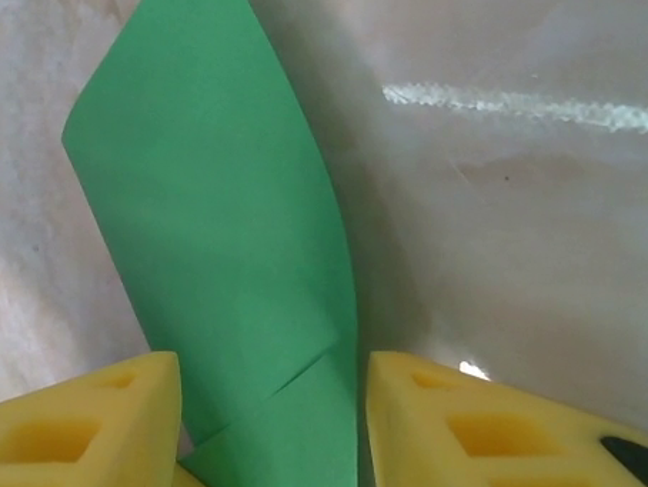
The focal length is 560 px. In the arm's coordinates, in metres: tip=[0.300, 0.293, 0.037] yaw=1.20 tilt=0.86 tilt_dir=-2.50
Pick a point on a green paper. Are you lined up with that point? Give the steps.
Green paper: pixel (190, 144)
Spot straight below the gripper: (345, 347)
Gap right in the picture ≈ -0.037 m
Gap up in the picture ≈ 0.039 m
Picture right, in the arm's axes = (cos(yaw), sin(yaw)) = (cos(1.20), sin(1.20)) = (0.362, 0.932)
Picture up, in the arm's axes = (-sin(yaw), cos(yaw)) = (-0.932, 0.362)
Move = gap right * picture right + gap up * picture up = -0.037 * (0.362, 0.932) + 0.039 * (-0.932, 0.362) = (-0.050, -0.020) m
New position = tip + move = (0.300, 0.293) + (-0.050, -0.020) = (0.250, 0.273) m
Distance to move = sqrt((-0.050)^2 + (-0.020)^2) = 0.054 m
Lined up (within 0.02 m)? 0.054 >= 0.02, so no
